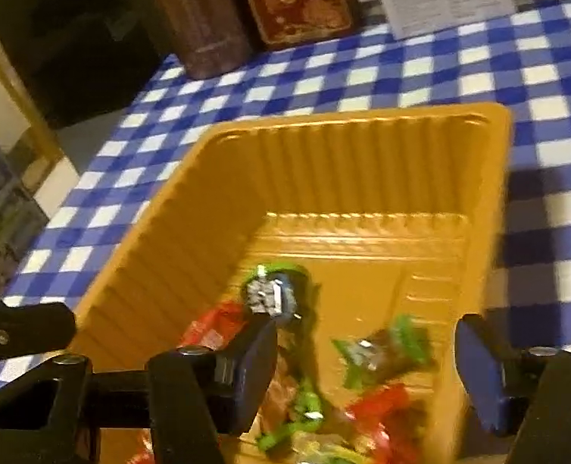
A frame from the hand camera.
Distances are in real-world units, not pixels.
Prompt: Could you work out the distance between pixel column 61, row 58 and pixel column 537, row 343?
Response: Around 914 millimetres, point to point.

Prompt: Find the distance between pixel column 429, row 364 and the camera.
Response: Its depth is about 272 millimetres.

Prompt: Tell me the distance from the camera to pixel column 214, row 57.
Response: 641 millimetres.

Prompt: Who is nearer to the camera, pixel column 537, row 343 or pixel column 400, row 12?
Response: Going with pixel column 537, row 343.

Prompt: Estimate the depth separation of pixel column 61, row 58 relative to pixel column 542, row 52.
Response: I'd say 473 millimetres.

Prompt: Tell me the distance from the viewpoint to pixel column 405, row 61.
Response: 516 millimetres.

